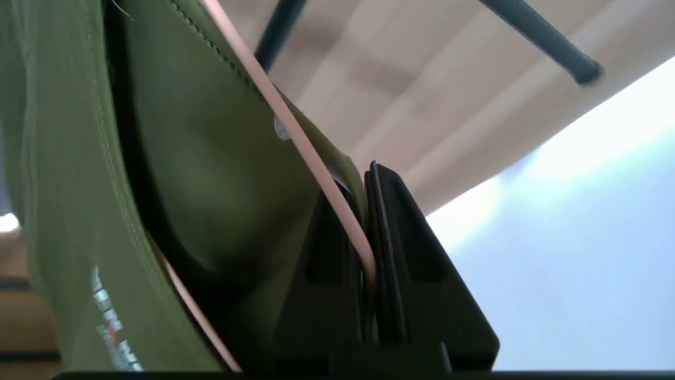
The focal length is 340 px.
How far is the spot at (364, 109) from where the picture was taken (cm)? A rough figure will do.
72 centimeters.
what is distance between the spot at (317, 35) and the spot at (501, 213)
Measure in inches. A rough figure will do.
24 inches.
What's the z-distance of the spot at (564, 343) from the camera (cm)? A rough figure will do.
72 centimeters.
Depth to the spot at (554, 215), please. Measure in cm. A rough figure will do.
74 centimeters.
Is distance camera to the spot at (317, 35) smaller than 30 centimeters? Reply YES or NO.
NO.
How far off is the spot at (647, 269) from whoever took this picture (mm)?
628 millimeters.
